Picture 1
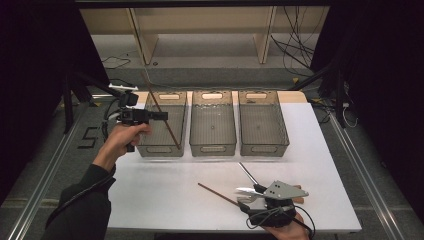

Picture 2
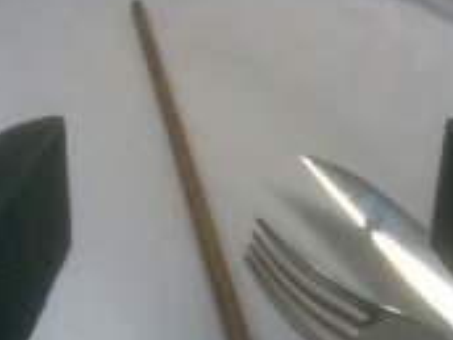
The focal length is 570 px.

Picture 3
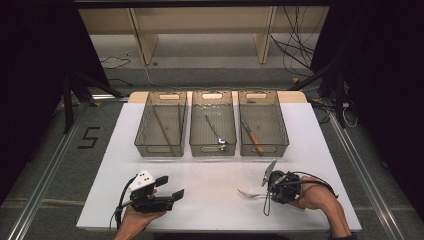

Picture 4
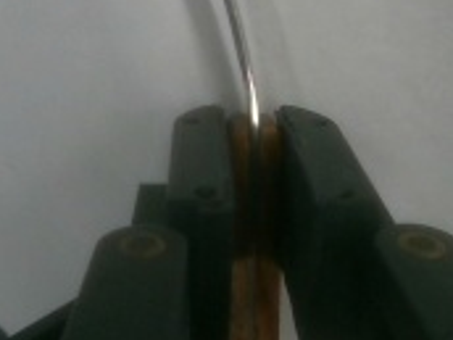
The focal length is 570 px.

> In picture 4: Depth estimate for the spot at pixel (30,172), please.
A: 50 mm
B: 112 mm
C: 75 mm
B
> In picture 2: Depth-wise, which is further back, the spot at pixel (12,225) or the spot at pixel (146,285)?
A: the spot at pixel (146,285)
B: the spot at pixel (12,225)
A
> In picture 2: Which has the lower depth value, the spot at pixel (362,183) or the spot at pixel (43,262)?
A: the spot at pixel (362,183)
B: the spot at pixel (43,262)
B
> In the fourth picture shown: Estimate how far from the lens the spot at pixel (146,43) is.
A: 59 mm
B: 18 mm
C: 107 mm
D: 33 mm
C
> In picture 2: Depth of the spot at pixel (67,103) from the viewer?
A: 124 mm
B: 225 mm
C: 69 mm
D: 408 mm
B
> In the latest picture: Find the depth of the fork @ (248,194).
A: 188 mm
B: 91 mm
B
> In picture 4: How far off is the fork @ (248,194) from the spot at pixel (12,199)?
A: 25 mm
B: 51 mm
B
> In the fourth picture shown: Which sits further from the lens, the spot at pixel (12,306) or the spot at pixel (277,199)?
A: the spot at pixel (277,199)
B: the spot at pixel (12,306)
B
